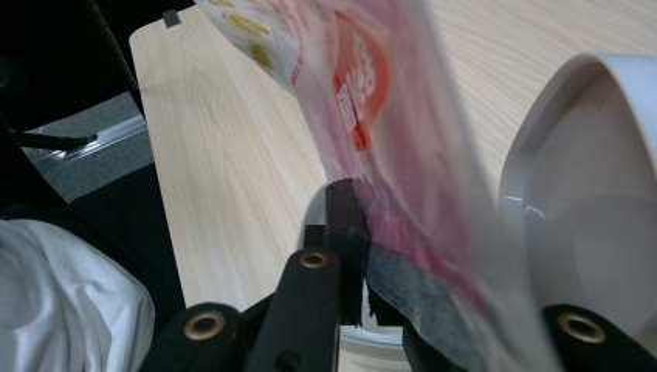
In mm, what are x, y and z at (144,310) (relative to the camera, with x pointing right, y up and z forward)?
(-177, -121, 323)

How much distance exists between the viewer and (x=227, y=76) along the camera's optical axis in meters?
0.390

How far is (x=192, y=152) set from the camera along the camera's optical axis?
33.2cm

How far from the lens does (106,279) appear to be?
317 mm

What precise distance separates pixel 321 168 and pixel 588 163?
0.214 meters

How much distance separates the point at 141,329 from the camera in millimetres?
313

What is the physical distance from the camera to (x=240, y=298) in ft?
0.803

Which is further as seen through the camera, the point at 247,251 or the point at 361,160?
the point at 247,251

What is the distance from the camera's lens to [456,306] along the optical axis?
0.212 ft

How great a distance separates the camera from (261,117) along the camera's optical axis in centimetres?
34.4

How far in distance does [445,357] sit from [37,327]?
12.71 inches

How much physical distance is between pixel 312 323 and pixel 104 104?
1658mm

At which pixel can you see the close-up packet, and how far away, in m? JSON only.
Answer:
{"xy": [403, 117], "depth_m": 0.073}

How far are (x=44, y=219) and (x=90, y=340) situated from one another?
191mm

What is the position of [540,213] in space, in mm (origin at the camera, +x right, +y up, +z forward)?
(76, -10, 120)

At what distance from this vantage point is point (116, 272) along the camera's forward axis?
0.329 metres

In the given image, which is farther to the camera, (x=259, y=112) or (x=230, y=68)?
(x=230, y=68)

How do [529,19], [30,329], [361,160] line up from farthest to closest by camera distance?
[529,19] > [30,329] > [361,160]
